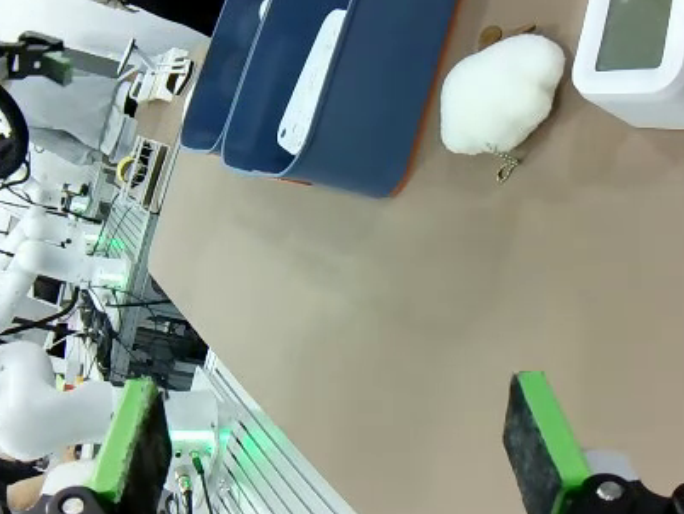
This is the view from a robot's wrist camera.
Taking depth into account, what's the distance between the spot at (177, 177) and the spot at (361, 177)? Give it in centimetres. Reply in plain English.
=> The distance separating the spot at (177, 177) and the spot at (361, 177) is roughly 79.5cm.
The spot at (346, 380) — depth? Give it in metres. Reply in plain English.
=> The spot at (346, 380) lies at roughly 0.495m from the camera.
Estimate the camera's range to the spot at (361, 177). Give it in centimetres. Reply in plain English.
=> The distance from the camera to the spot at (361, 177) is 46.9cm.
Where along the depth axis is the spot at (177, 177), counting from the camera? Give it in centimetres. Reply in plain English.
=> The distance between the lens and the spot at (177, 177) is 118.2cm.
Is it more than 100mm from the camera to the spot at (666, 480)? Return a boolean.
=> true
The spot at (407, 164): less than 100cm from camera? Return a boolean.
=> true
